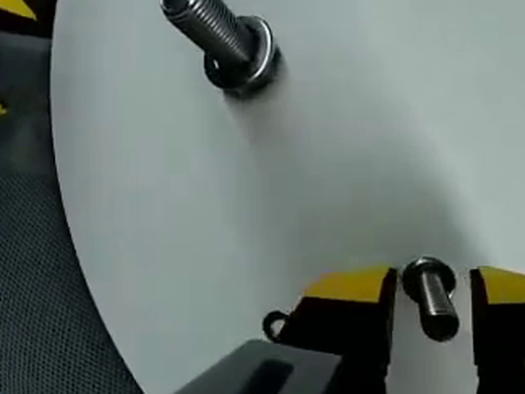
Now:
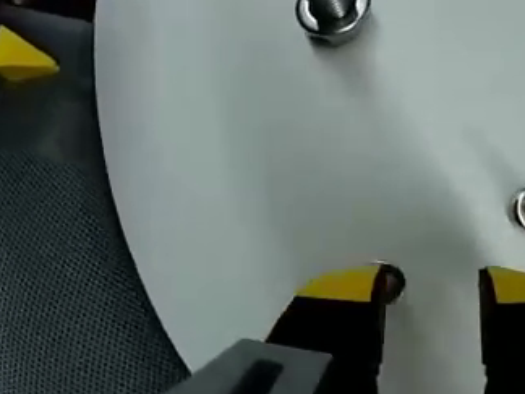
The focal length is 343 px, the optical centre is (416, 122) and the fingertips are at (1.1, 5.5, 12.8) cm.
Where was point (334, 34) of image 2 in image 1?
[243, 83]
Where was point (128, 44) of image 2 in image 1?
[79, 65]
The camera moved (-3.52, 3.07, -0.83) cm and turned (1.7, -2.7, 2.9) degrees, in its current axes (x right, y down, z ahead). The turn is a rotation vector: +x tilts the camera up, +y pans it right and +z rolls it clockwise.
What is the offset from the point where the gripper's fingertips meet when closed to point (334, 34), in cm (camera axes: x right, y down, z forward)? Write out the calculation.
Match in image 1: (243, 83)
Lens distortion: too large to triangulate
Depth by eye ≈ 15.1 cm
Right of the camera ≈ -3.7 cm
Down from the camera ≈ -4.0 cm
Offset = (right, down, depth) - fingertips = (-3.7, -4.0, 15.1) - (1.1, 5.5, 12.8) = (-4.8, -9.5, 2.3) cm
Between the fingers? no
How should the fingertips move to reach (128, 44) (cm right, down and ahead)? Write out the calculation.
Match in image 1: (79, 65)
Lens distortion: too large to triangulate
Depth by eye ≈ 17.3 cm
Right of the camera ≈ -20.2 cm
Down from the camera ≈ -5.5 cm
Offset = (right, down, depth) - fingertips = (-20.2, -5.5, 17.3) - (1.1, 5.5, 12.8) = (-21.3, -11.0, 4.5) cm
Between the fingers? no
